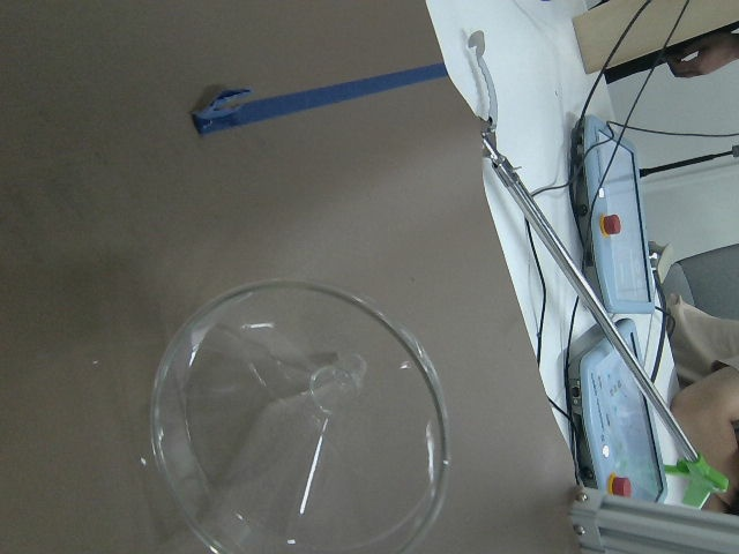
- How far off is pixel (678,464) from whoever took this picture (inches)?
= 33.2
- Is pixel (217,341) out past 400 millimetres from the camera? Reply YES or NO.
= NO
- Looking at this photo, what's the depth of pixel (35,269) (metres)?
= 0.188
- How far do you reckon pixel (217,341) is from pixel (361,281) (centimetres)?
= 9.8
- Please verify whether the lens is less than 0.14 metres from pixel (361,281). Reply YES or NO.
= NO
